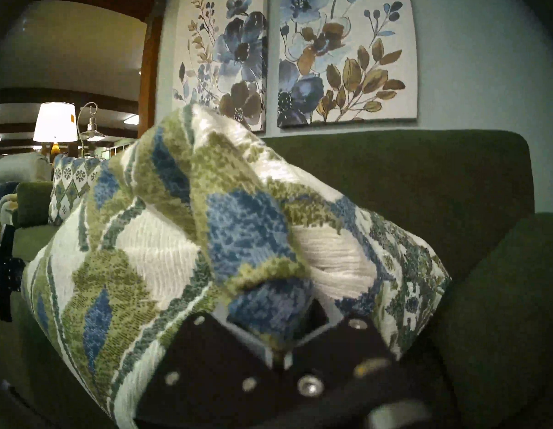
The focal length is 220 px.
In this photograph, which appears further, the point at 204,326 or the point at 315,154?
the point at 315,154

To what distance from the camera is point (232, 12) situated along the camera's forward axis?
111.4 centimetres

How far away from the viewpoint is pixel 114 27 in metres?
1.819

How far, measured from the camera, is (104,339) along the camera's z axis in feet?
0.285

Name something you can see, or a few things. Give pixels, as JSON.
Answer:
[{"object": "lit lamp", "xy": [55, 124]}]

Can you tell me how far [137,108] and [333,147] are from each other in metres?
5.463

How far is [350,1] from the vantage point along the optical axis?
0.782 metres

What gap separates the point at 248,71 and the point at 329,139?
0.801 m

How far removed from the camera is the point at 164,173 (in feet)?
0.377

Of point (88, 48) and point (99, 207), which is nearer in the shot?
point (99, 207)

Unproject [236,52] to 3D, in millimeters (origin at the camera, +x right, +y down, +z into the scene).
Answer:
(-221, -901, 1142)

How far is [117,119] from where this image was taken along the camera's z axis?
487.1 centimetres

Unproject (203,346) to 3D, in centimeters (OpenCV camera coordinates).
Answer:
(-2.3, 4.2, 6.6)

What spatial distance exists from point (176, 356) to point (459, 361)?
0.304 meters

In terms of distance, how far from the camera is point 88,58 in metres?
2.303

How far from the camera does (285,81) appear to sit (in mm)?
1015

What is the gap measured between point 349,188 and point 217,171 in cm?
48.2

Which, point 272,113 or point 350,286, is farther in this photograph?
point 272,113
